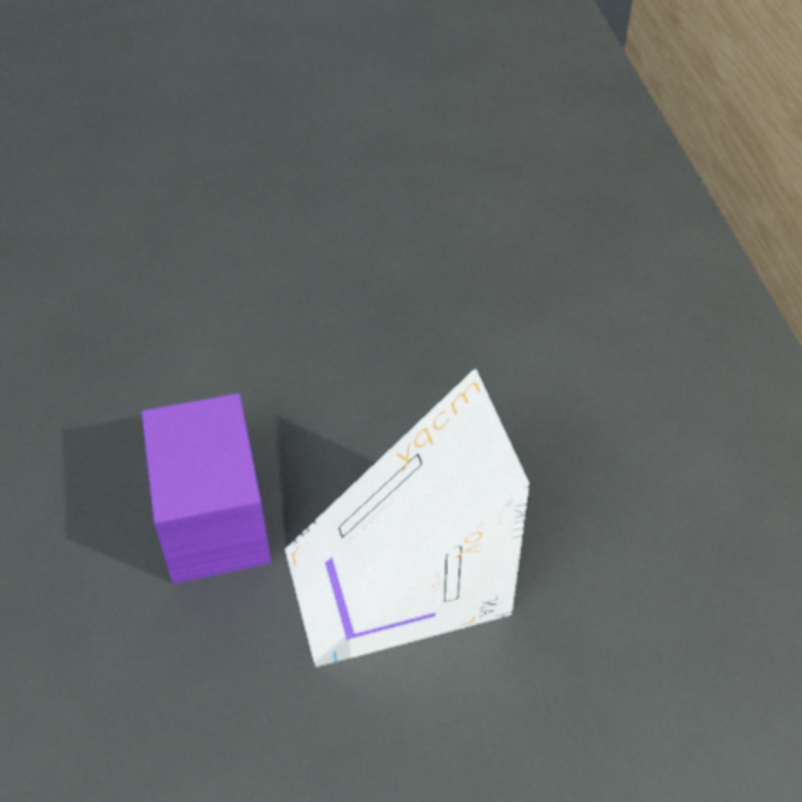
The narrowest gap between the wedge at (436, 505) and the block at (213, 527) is 6 mm.
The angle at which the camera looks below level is 48 degrees.
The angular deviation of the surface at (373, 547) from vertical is 43 degrees.
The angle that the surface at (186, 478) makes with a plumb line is 90 degrees.
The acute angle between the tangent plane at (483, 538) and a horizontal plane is 90 degrees.
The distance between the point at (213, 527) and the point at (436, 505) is 80 mm.
